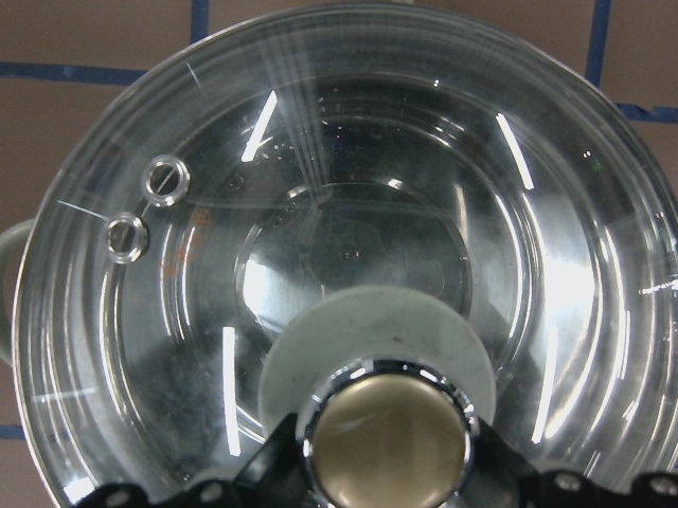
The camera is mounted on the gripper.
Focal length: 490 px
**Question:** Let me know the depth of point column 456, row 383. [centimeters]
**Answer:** 13.5 centimeters

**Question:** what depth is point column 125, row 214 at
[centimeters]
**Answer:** 18.1 centimeters

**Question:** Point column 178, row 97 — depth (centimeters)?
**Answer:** 17.2 centimeters

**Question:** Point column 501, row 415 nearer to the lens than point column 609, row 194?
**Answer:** no

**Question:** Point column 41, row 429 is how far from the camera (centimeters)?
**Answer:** 17.2 centimeters

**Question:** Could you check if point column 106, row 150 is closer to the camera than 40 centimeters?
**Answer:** yes

